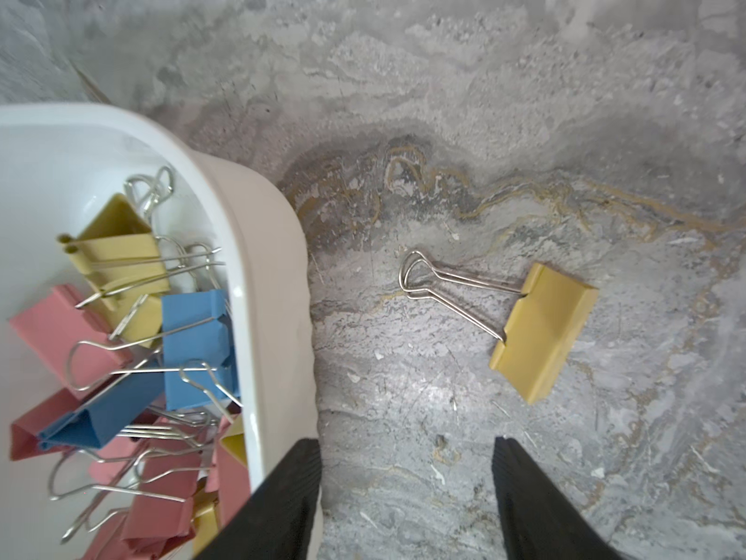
Where does the yellow binder clip seen at 553,308 sit relative to the end effector, in its frame, along all three axes? Reply in plain English.
Answer: 2.3 inches right, 0.7 inches up and 1.9 inches forward from the fingertips.
How far ahead of the fingertips is the pink clip seen at 52,325, measured along the gripper's pointing direction? Reply in plain English.
Answer: The pink clip seen at 52,325 is 2.5 inches ahead.
What lateral correction lines the TCP up with the pink clip seen at 52,325? Reply in plain English.
Answer: Looks like 6.9 inches left.
